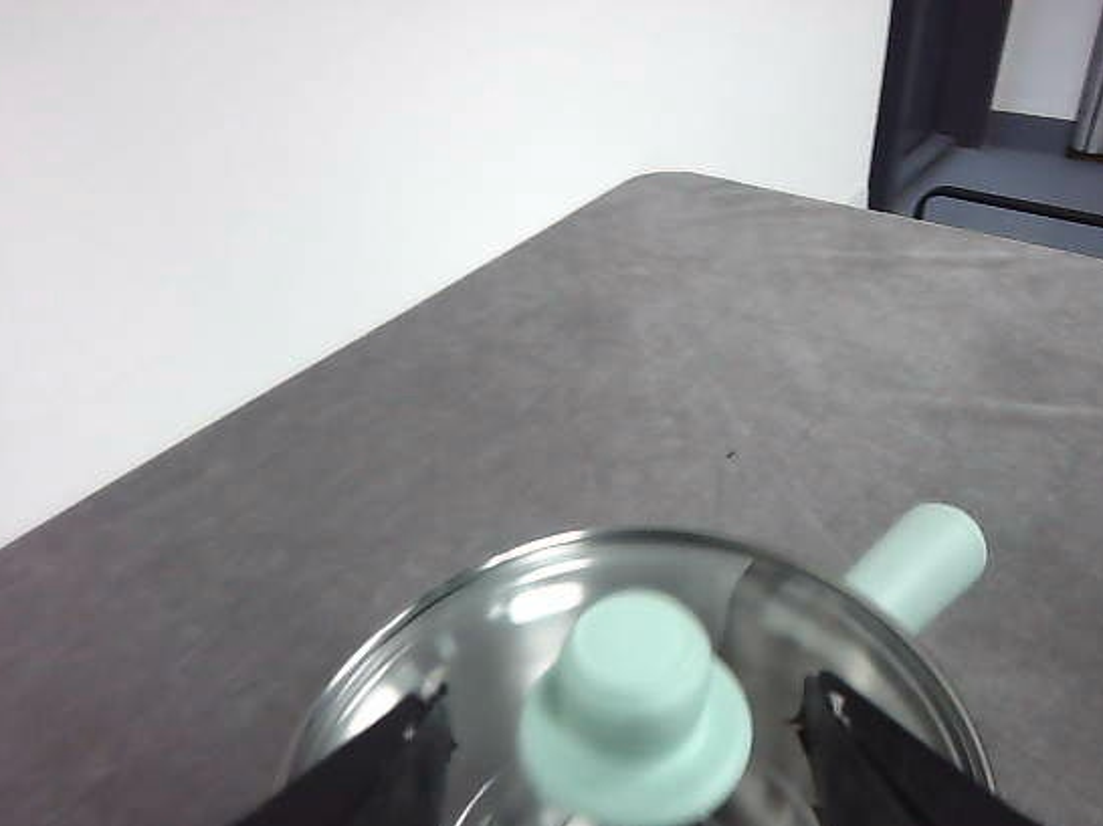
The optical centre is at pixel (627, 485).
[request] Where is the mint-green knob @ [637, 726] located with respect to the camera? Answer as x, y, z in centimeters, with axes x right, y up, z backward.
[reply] [0.2, -4.8, -18.2]
